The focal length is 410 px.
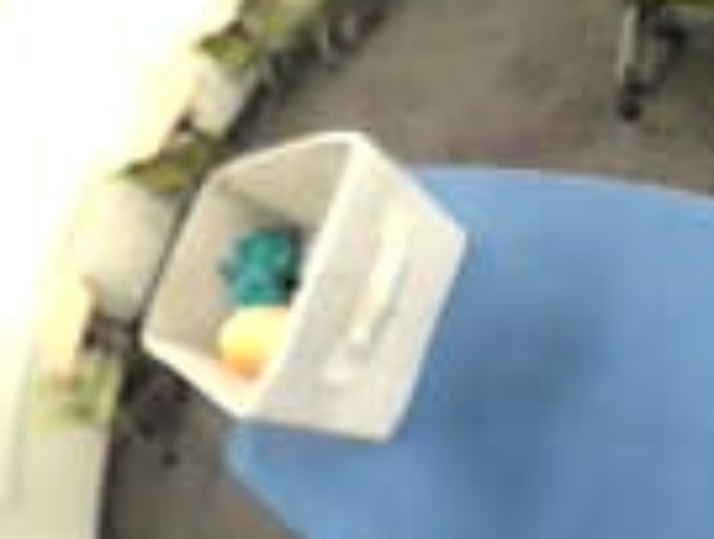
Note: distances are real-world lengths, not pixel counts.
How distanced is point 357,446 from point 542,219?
29.7cm

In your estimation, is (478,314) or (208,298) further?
(208,298)

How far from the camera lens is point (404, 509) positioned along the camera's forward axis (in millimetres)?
337

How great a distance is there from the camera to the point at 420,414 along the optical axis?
0.367 meters

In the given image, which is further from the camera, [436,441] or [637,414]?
[436,441]

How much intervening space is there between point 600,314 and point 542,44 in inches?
73.05

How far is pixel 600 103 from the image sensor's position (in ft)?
4.386

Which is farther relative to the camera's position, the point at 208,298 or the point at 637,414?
the point at 208,298

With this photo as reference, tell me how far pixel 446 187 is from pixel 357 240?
20.5 cm

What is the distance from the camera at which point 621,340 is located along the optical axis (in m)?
0.277

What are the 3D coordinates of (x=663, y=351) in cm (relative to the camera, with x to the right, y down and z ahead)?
(23.1, 5.2, 25.2)

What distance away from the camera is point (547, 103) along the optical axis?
149.0cm

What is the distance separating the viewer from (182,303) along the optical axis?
1.828 ft

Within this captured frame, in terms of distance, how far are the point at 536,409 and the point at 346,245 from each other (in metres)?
0.202

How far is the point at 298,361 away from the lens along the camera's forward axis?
293 mm

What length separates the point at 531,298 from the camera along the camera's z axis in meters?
0.344

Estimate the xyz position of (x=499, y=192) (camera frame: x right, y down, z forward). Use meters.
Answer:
(0.146, -0.086, 0.420)

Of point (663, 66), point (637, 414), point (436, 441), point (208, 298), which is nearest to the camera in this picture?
point (637, 414)

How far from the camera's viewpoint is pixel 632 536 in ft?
0.683

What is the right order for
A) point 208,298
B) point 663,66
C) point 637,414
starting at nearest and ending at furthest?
1. point 637,414
2. point 208,298
3. point 663,66

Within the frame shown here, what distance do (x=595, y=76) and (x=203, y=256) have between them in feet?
5.187

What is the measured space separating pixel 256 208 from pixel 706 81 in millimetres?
1560

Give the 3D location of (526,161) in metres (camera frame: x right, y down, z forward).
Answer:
(0.589, -0.416, 1.417)
